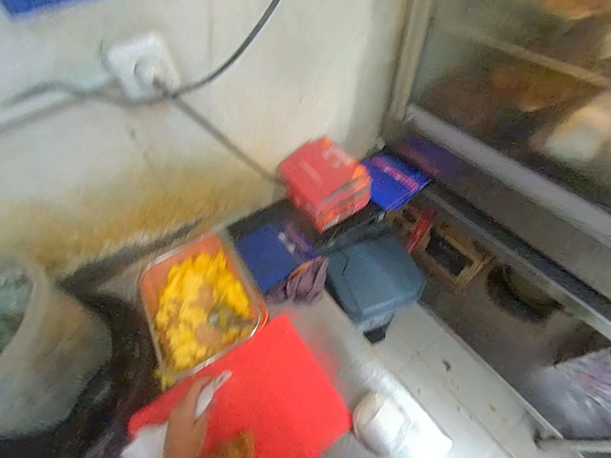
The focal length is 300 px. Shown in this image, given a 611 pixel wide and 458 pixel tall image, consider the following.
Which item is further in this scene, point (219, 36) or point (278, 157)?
point (278, 157)

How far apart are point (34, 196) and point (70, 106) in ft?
0.578

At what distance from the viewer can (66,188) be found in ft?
1.709

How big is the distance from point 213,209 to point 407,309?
92.6 centimetres

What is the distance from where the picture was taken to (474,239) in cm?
106.1

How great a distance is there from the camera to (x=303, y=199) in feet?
2.572

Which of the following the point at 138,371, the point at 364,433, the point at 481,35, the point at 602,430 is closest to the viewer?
the point at 364,433

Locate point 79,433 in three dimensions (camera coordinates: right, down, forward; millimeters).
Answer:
(-376, 341, 495)

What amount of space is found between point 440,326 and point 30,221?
1348 millimetres

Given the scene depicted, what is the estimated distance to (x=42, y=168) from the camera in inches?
18.89

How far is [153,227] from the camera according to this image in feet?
2.226

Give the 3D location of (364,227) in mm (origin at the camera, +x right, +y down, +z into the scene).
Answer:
(200, -3, 1000)

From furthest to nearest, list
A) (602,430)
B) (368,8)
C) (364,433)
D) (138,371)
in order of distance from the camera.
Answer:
(602,430), (368,8), (138,371), (364,433)

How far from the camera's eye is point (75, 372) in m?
0.502

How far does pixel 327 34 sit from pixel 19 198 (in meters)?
0.641

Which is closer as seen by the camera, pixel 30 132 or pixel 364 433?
pixel 30 132

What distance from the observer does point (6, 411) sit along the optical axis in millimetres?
422

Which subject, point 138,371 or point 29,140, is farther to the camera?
point 138,371

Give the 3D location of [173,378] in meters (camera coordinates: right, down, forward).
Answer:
(-0.263, 0.298, 0.591)

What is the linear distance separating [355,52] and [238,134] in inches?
13.03

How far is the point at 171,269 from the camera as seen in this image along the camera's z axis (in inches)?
27.65

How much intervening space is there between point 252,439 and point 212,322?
9.42 inches

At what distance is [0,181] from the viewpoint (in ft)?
1.483
